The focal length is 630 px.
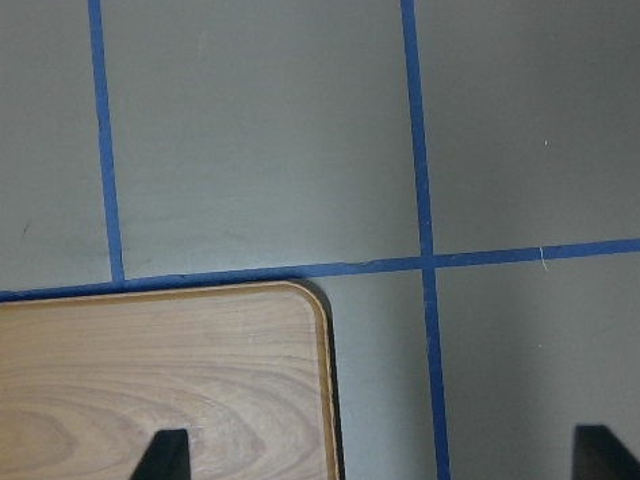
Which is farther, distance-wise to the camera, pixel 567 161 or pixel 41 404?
pixel 41 404

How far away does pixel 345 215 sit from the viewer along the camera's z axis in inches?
19.18

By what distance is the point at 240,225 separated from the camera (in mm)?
492

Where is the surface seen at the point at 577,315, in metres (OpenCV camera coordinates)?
(0.198, 0.058, 0.482)

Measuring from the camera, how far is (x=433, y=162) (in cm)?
48.1

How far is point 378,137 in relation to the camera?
0.482 m

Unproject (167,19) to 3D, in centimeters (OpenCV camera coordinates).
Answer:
(-12.0, -17.3, 48.5)

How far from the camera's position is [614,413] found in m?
0.485

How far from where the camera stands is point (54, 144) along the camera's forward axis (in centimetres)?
49.7

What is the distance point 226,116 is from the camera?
48.8 cm

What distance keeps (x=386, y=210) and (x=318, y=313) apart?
9.6 cm

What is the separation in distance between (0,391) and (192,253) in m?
0.190

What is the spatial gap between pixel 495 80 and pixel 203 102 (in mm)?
227

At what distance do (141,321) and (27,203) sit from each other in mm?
131

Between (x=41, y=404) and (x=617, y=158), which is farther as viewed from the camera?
(x=41, y=404)

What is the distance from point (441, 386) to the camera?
0.491 m

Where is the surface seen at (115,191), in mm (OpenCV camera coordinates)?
(-161, -39, 496)

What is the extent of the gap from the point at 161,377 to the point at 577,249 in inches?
13.33

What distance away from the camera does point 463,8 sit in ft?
1.547

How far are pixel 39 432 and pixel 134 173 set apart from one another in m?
0.220
